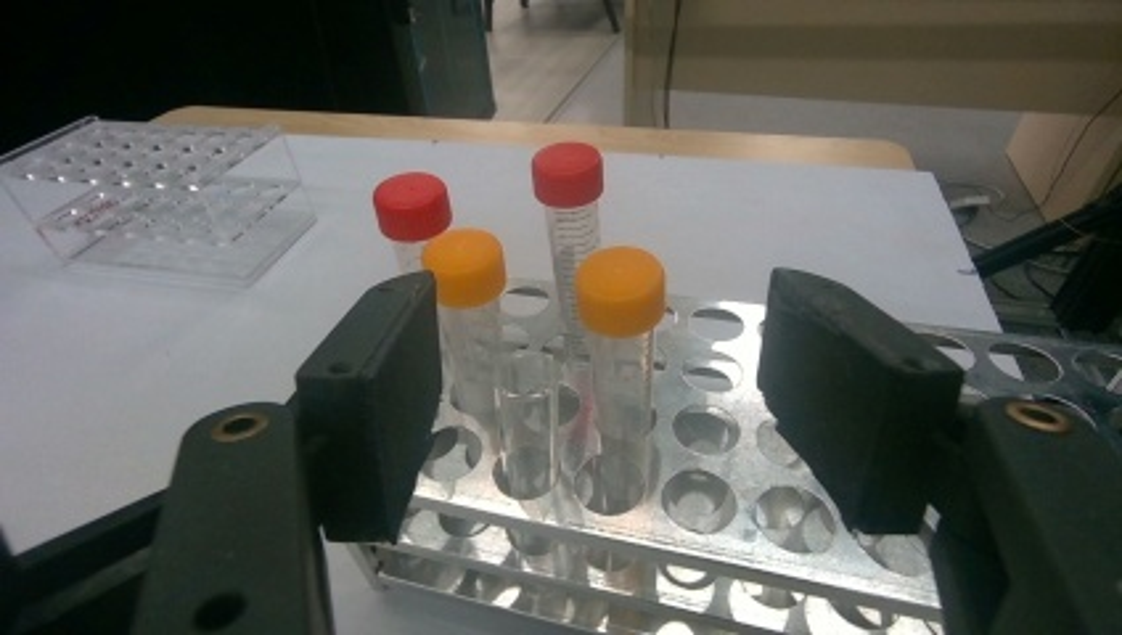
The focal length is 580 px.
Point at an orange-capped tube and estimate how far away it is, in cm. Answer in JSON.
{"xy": [620, 276], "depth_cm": 13.0}
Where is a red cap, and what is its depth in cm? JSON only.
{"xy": [411, 194], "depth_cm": 15.9}
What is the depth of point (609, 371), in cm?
14.4
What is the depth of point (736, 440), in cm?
16.0
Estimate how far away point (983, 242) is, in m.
1.508
